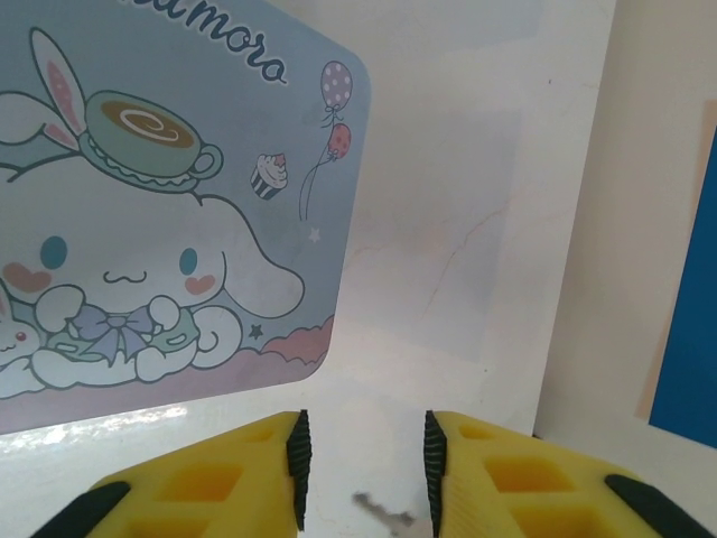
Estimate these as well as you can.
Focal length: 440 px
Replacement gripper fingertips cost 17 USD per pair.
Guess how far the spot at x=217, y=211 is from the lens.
13.7 centimeters
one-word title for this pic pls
Cartoon
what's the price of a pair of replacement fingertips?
A pair of replacement fingertips costs 17 USD.
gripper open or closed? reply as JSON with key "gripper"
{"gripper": "open"}
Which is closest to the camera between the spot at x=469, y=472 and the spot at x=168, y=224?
The spot at x=469, y=472
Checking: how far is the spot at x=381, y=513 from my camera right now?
37.4 centimeters
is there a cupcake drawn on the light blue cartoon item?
Yes, a small cupcake is printed on it near the balloons.
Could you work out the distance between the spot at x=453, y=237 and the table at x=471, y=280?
5.7 centimeters
